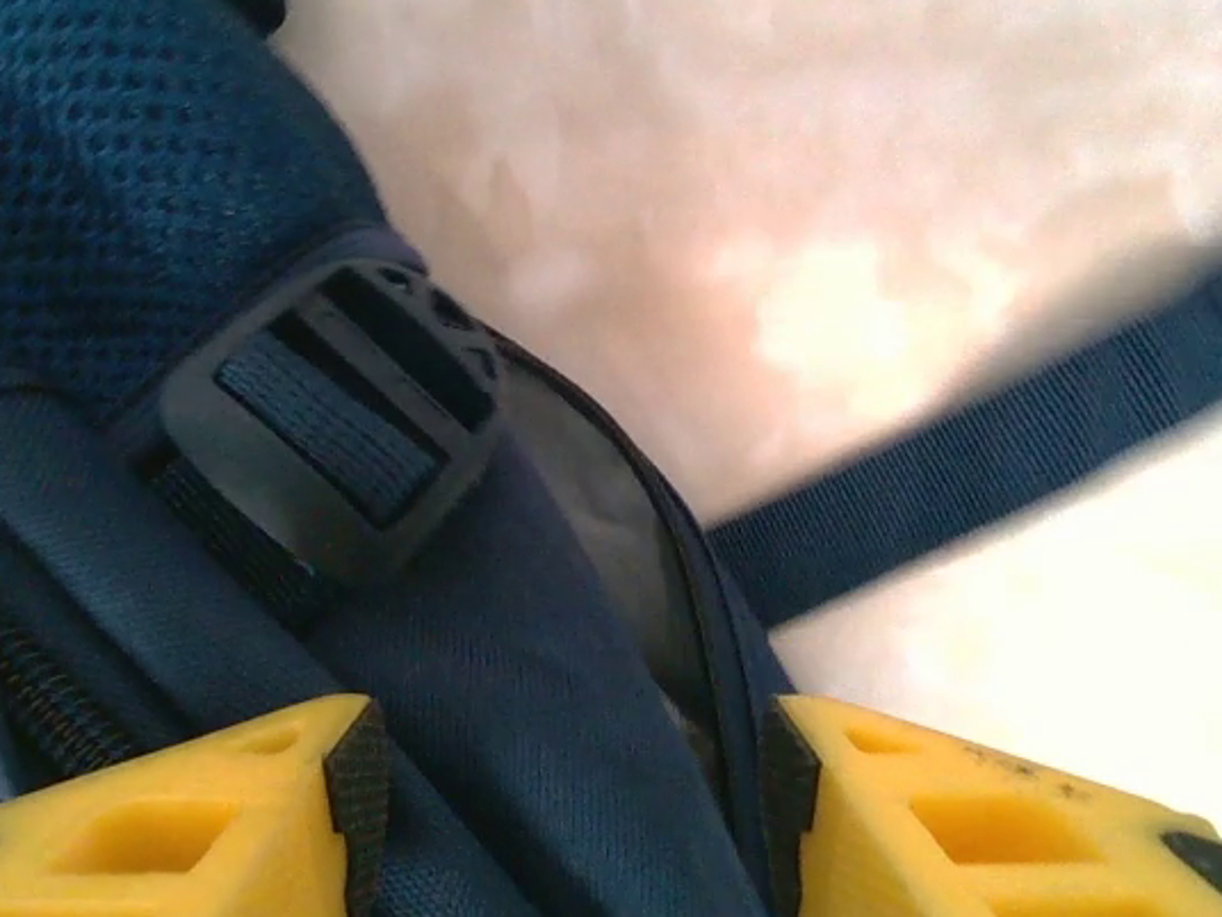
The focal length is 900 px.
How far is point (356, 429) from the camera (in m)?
0.109
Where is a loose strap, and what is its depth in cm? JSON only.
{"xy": [1024, 450], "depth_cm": 16.7}
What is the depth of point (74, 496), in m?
0.102
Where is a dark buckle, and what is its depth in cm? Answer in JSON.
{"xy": [329, 416], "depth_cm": 10.8}
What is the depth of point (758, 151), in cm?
17.2
